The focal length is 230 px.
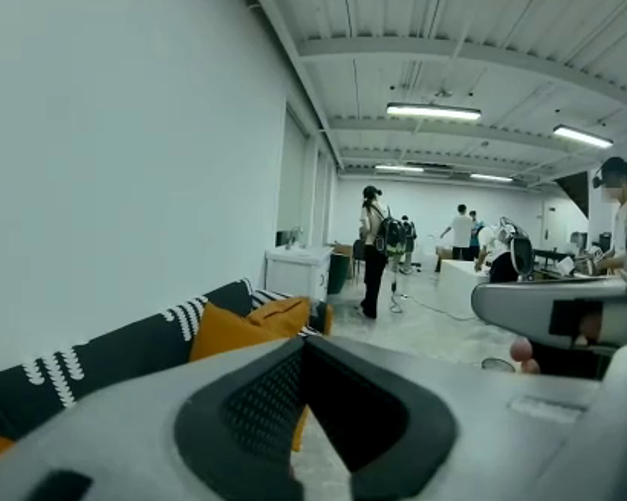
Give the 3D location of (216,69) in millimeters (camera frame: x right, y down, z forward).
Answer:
(-529, -1003, 986)

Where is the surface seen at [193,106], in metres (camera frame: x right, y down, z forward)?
(-0.578, -0.698, 0.903)

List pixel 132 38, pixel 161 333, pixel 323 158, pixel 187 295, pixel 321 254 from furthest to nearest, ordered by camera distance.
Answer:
1. pixel 323 158
2. pixel 321 254
3. pixel 187 295
4. pixel 161 333
5. pixel 132 38

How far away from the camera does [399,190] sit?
4.572 metres

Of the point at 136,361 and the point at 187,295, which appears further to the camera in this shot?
the point at 187,295

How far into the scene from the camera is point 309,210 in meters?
3.461

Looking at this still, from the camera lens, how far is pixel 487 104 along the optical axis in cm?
228.4

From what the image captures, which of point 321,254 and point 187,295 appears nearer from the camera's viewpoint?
point 187,295

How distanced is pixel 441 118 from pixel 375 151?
150.8cm

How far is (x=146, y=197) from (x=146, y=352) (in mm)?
625

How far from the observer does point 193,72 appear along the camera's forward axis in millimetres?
836

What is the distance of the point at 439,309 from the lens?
9.795ft

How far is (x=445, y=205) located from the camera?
174.30 inches

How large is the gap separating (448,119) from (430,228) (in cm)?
223.8

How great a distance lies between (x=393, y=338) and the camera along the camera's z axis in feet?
7.110

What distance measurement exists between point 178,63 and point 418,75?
94.80 inches

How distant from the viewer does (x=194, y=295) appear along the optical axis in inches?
45.19

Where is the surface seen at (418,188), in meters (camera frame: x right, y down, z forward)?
(2.190, -1.252, 4.495)

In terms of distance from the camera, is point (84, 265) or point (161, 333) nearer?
point (84, 265)

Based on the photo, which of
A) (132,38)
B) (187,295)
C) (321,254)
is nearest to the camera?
(132,38)

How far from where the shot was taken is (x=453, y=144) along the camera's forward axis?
12.038ft

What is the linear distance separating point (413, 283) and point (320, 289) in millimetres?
2723

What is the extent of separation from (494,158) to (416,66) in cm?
340.9
